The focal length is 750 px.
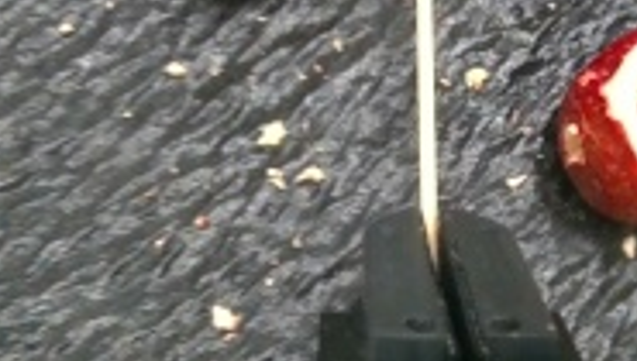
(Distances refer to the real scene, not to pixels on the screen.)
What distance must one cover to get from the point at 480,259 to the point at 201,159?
0.177 feet

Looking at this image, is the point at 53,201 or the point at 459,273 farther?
the point at 53,201

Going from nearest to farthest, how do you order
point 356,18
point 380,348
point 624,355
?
point 380,348
point 624,355
point 356,18

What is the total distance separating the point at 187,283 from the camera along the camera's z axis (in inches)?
4.58

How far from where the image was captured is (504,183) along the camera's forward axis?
0.408ft

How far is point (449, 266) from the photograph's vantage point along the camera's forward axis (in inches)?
3.59

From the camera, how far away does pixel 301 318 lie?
0.380 ft

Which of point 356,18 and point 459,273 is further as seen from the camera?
point 356,18

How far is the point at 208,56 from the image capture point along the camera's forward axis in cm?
13.1

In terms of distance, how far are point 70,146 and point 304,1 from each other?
0.05 metres

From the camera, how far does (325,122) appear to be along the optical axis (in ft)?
0.42

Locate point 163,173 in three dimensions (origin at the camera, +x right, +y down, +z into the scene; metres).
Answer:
(-0.025, -0.001, 0.123)

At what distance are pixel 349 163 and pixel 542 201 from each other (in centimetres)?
3.3

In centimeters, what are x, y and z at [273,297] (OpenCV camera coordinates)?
(-0.7, 1.8, 11.7)

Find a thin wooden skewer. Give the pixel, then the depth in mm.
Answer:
(425,25), 131 mm

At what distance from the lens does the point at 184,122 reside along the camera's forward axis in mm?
127

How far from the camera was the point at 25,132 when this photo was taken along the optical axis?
122 mm

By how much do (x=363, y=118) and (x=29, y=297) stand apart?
6.0 centimetres
